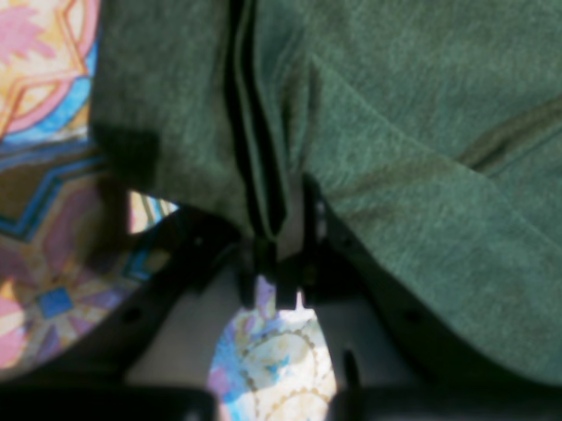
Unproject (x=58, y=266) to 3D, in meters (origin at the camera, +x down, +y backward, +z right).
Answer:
(0.017, -0.095, -0.067)

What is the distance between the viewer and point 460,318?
0.155 meters

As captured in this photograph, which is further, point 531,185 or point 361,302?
point 531,185

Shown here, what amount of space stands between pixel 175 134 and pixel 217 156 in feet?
0.047

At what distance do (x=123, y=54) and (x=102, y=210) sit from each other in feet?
0.153

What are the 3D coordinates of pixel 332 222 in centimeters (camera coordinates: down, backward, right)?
(0.4, -9.4, 1.5)

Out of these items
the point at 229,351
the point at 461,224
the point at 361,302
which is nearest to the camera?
the point at 361,302

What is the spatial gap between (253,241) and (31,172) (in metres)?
0.067

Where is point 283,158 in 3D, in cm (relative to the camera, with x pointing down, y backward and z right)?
(-1.8, -10.8, 0.1)

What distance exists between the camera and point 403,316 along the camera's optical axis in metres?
0.064

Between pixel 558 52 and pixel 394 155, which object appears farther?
pixel 558 52

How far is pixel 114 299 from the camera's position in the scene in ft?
0.333

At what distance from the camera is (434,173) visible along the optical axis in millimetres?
138

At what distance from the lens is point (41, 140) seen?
0.298 ft

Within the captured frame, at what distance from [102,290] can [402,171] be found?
0.119 m

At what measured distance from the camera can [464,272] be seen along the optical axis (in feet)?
0.497

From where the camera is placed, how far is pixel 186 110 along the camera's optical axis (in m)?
0.097

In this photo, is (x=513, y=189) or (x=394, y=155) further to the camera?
(x=513, y=189)

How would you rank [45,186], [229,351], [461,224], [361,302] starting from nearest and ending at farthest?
[361,302]
[45,186]
[229,351]
[461,224]

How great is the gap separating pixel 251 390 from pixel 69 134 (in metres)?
0.110

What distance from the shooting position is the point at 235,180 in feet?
0.346

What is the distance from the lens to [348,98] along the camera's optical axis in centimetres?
12.1

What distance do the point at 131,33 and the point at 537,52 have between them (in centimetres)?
18.8
